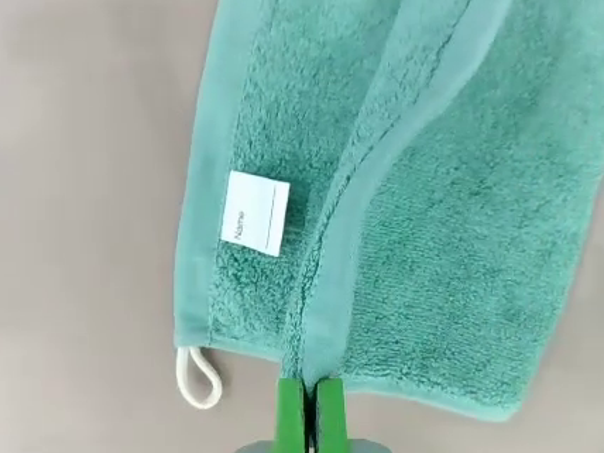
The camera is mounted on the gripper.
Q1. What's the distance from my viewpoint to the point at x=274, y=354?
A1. Around 23 cm.

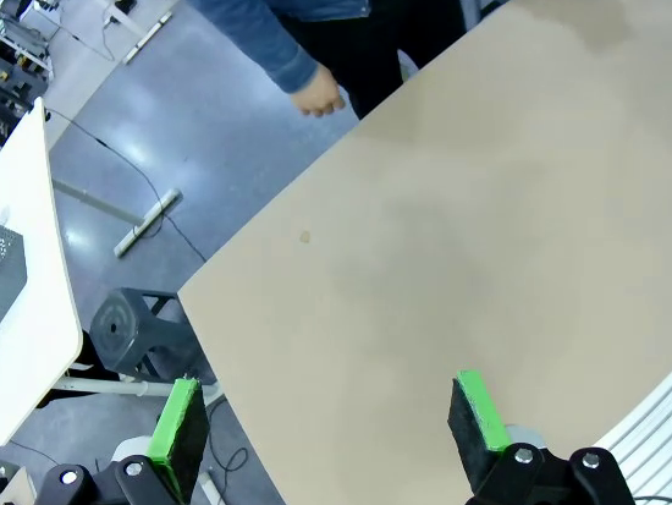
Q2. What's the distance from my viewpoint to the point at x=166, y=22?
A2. Around 276 cm.

